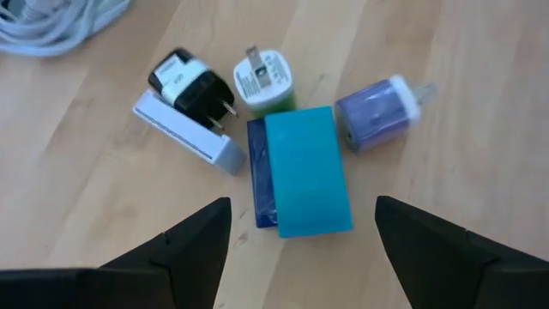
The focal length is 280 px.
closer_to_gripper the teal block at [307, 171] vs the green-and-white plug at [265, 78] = teal block
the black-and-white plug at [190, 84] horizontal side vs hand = left
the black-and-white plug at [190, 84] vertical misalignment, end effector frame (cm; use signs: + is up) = 4.1
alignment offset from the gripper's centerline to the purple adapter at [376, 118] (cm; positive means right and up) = 4.0, 2.6
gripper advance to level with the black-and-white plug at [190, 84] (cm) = 6.6
